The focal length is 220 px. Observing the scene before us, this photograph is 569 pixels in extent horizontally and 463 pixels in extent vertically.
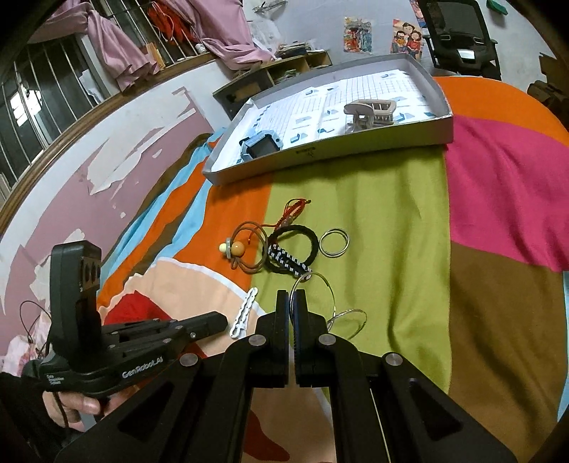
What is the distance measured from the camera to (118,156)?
2.348 ft

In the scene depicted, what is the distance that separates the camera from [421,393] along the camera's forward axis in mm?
48

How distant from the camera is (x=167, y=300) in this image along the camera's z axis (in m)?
0.271

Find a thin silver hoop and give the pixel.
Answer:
(313, 290)

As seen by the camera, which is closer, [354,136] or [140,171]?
[354,136]

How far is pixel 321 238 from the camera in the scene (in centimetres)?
21.9

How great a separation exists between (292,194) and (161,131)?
1007 mm

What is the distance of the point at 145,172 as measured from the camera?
0.839 m

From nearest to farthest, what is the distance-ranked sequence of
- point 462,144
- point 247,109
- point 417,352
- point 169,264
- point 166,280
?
point 417,352, point 462,144, point 166,280, point 169,264, point 247,109

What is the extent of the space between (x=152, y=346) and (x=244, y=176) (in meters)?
0.242

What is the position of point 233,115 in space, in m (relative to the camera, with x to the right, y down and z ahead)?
(-0.323, -0.771, 1.172)

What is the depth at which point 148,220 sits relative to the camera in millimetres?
730

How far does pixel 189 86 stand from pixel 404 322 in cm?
138.7

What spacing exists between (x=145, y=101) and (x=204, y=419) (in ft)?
4.038

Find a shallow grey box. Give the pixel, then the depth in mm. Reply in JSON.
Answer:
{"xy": [320, 153], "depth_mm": 224}

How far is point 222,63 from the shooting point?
1.060 meters

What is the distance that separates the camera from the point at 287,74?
106.3 cm

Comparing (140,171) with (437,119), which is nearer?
(437,119)

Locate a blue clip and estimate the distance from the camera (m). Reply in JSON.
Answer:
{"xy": [261, 144], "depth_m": 0.260}

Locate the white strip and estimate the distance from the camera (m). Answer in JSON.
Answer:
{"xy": [244, 313], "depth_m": 0.208}

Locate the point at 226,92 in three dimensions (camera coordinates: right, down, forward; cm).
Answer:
(-35.4, -87.7, 104.7)
